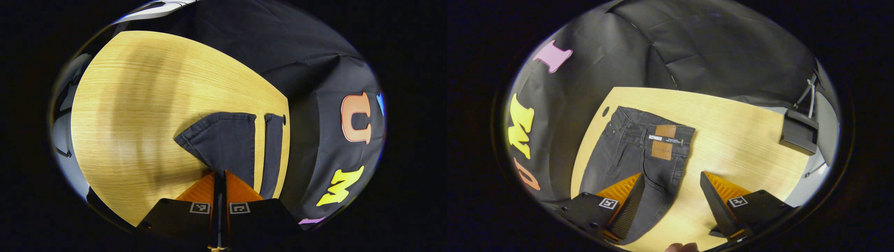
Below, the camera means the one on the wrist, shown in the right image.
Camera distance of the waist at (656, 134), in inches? About 7.1 inches.
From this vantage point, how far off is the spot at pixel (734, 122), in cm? About 14.4 centimeters.
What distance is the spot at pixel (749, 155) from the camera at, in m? About 0.114 meters.
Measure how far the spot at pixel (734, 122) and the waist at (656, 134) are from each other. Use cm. About 12.2 centimeters.
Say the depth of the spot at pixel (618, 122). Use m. About 0.295 meters.
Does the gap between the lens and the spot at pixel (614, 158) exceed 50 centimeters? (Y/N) N.
